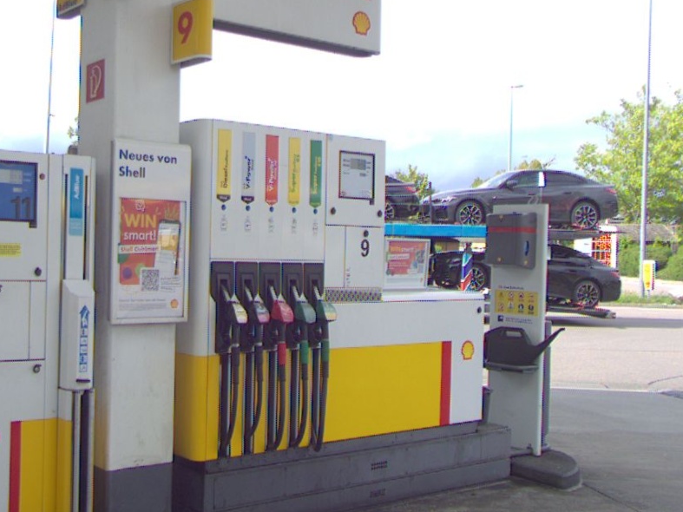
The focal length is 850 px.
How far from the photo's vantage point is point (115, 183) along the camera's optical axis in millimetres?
4025

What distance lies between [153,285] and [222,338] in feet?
1.61

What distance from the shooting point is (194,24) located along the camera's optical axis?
409cm

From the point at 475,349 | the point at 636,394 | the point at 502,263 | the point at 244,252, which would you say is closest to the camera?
the point at 244,252

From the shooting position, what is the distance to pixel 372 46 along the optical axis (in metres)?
5.53

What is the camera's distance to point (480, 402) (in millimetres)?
6747

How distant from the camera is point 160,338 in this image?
4.28 meters

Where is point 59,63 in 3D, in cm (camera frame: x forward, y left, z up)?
(379, 130, 86)

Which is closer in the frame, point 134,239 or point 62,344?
point 62,344

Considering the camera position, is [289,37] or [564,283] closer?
[289,37]

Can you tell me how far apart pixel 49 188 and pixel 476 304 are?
3257mm

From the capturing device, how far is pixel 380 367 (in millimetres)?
5356

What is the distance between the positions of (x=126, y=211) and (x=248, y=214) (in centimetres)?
78

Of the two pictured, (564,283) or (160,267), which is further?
(564,283)

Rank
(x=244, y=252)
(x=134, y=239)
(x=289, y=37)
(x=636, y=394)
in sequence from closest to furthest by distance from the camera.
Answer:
(x=134, y=239) → (x=244, y=252) → (x=289, y=37) → (x=636, y=394)

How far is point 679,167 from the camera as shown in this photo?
213ft

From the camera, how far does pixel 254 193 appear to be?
4.65 metres

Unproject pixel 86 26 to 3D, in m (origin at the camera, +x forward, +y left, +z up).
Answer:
(4.16, 1.28, 1.12)

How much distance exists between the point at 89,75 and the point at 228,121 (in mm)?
766

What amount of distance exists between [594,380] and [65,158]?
9.52m

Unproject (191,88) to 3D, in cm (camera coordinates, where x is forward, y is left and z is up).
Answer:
(426, 76, 81)

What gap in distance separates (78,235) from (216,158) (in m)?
0.89

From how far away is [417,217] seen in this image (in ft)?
69.8
